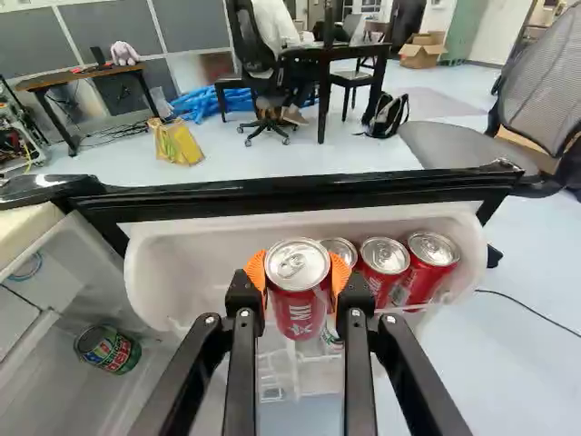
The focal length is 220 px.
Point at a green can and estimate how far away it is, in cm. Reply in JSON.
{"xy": [106, 351], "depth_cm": 37.6}
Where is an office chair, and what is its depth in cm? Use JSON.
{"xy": [536, 109], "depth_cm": 81.3}
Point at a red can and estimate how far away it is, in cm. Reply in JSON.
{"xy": [297, 309], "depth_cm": 18.1}
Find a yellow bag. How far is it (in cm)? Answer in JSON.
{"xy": [177, 143], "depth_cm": 178.9}
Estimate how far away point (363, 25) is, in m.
2.148
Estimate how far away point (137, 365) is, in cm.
44.1
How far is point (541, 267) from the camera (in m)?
1.096
